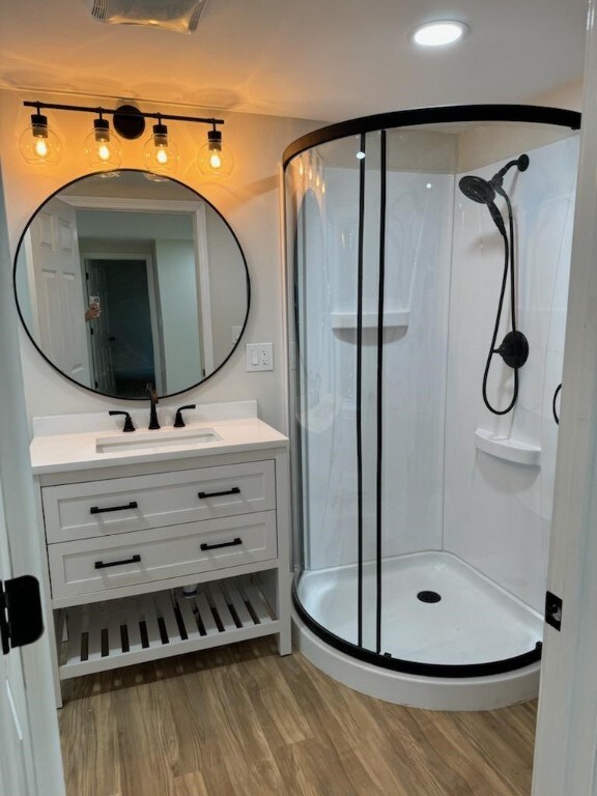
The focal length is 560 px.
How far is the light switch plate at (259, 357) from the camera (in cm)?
257.6
